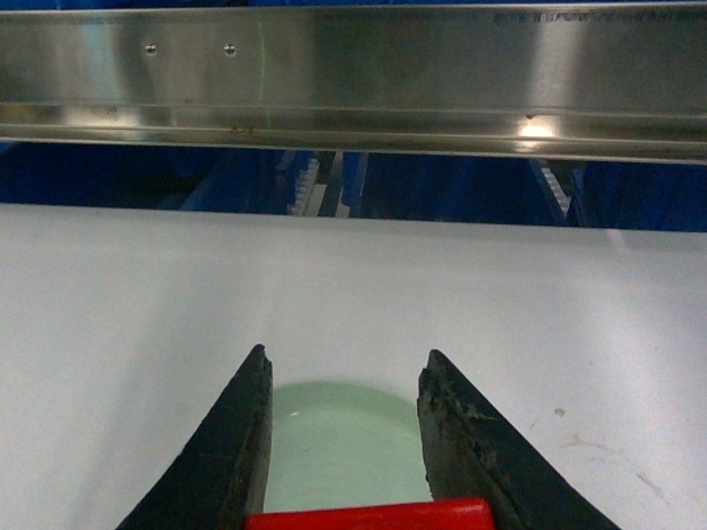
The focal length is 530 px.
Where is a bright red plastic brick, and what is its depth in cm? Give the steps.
Position in the image: (373, 525)
Edge pixels: (247, 524), (493, 524)
Apparent size = 493 - 247 = 246 px
Physical size ≈ 3.3 cm
Depth = focal length * physical size / apparent size = 530 * 3.3 / 246 = 7.1 cm
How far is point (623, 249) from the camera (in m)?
0.423
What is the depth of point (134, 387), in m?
0.349
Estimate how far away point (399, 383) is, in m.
0.340
